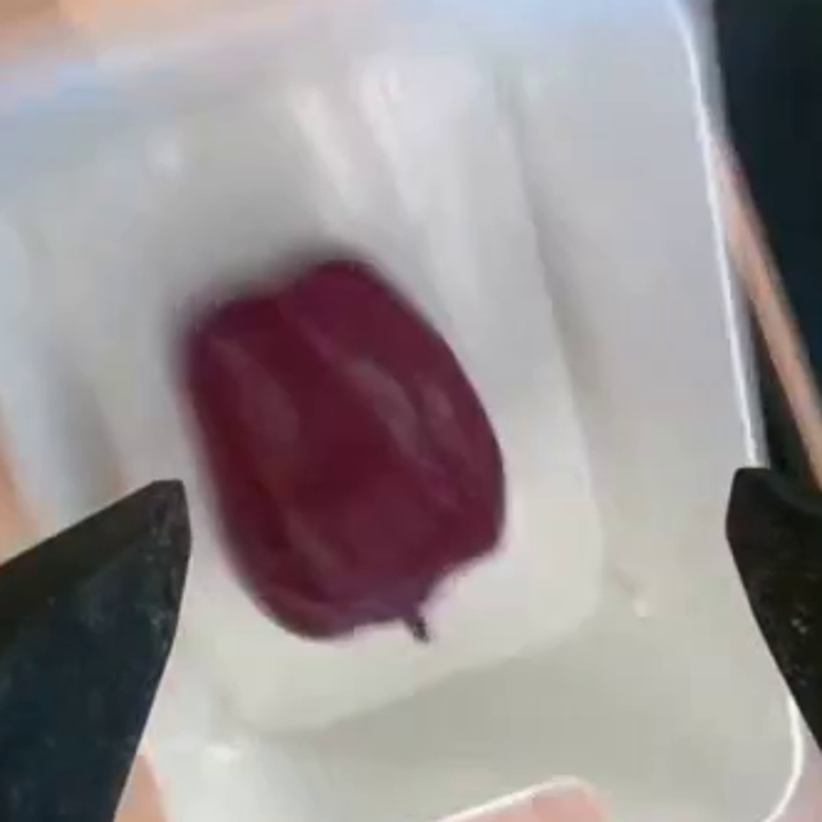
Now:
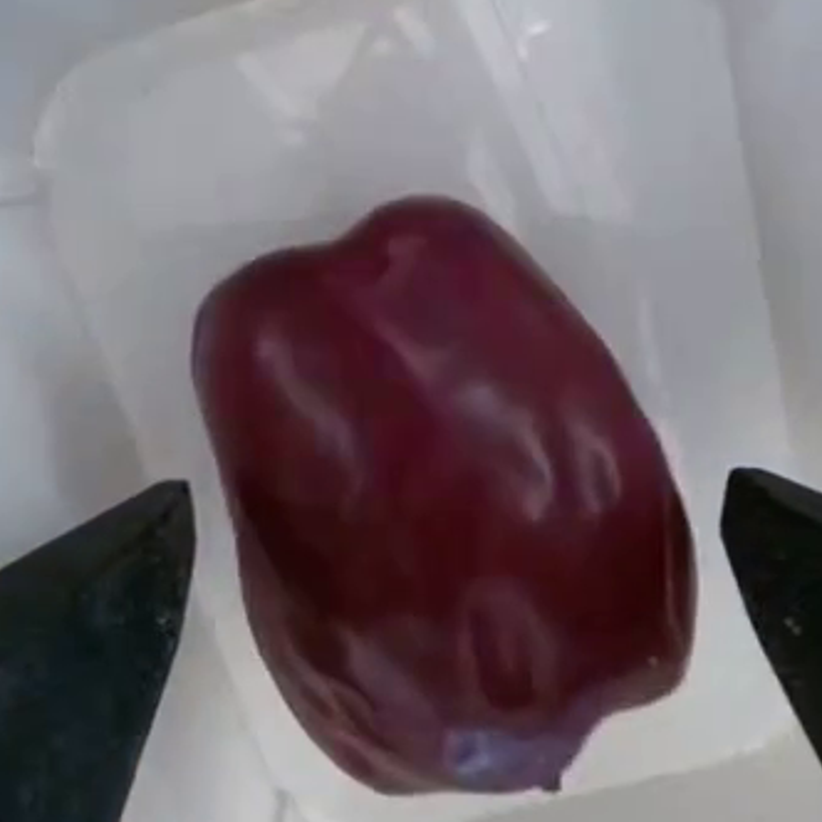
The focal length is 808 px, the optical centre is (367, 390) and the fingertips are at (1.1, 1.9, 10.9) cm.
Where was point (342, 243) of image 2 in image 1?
[288, 286]
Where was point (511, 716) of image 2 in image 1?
[394, 569]
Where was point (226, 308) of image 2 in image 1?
[214, 325]
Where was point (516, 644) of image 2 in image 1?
[399, 526]
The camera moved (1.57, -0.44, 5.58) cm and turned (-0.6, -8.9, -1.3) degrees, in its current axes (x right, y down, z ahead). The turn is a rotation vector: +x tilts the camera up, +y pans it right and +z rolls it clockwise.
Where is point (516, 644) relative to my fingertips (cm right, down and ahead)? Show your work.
Match in image 1: (399, 526)
Lens distortion: small
Without the rotation = (399, 526) rotated by (0.6, 8.9, 1.3) degrees = (523, 522)
Parallax in y = 522 - 644 = -122 px
Pixels from centre = 522 - 390 = 132 px
Depth = (focal length × move down - pixels from centre × move ahead) / parallax = (808 × (-0.44) - 132 × 5.58) / (-122) = (-355.52 - 736.56) / (-122) = -1092.08 / (-122) = 9.0 cm
Right of the camera = (x - centre x) × depth / focal length = (516 - 367) × 9.0 / 808 = 1.7 cm
Down from the camera = (y - centre y) × depth / focal length = (644 - 390) × 9.0 / 808 = 2.8 cm
Offset = (right, down, depth) - fingertips = (1.7, 2.8, 9.0) - (1.1, 1.9, 10.9) = (0.6, 0.9, -1.9) cm
Between the fingers? yes
